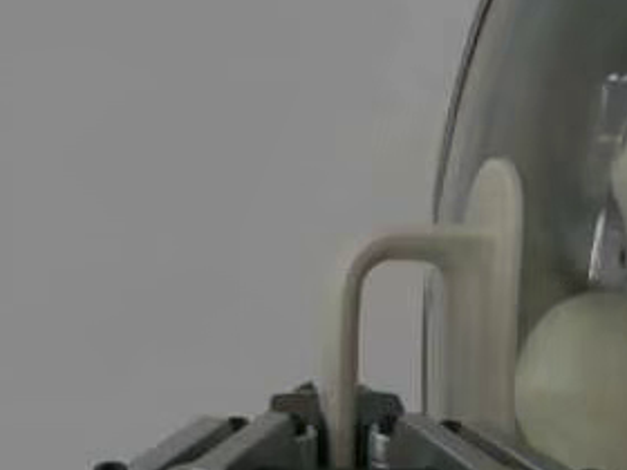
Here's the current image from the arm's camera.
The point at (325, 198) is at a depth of 49.5 centimeters.
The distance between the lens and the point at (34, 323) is 48.4 centimeters.
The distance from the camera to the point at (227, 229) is 49.0 centimeters.
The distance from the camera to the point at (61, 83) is 46.8 centimeters.
